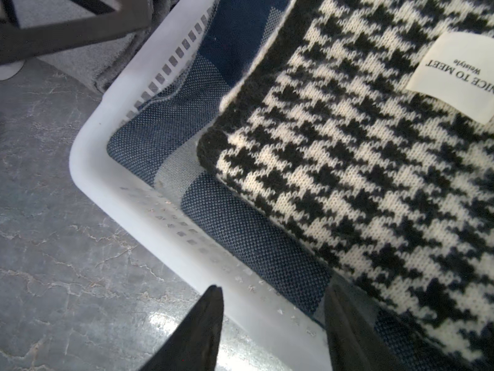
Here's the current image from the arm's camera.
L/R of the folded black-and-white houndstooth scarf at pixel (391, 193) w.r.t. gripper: Right
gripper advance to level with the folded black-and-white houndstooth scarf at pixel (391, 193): 4.8 cm
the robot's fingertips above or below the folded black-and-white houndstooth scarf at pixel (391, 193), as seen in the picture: Below
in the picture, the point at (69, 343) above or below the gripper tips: Below
